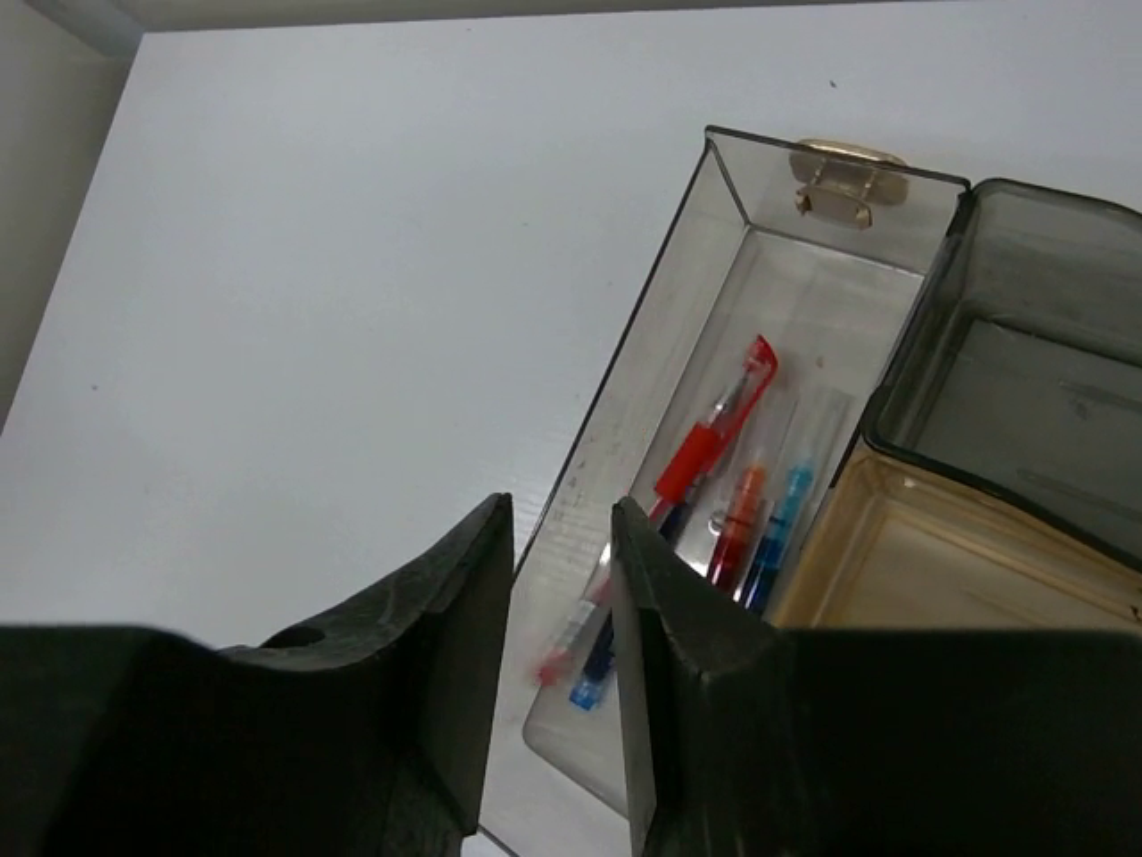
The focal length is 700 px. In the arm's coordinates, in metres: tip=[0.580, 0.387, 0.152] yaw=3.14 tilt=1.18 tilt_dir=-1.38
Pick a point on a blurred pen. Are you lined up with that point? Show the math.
Blurred pen: pixel (559, 652)
Spot straight below the gripper: (707, 554)
Error right in the picture ≈ -0.061 m
Error up in the picture ≈ -0.036 m
Picture right, in the arm's axes = (cos(yaw), sin(yaw)) = (cos(3.14), sin(3.14)) = (-1.000, 0.002)
Picture up, in the arm's axes = (-sin(yaw), cos(yaw)) = (-0.002, -1.000)
Move = error right * picture right + error up * picture up = -0.061 * (-1.000, 0.002) + (-0.036) * (-0.002, -1.000) = (0.061, 0.036) m
Target = tip + move = (0.580, 0.387) + (0.061, 0.036) = (0.641, 0.423) m
Length of the move = sqrt(0.061^2 + 0.036^2) = 0.071 m
Lined up (within 0.02 m)? 0.071 >= 0.02, so no
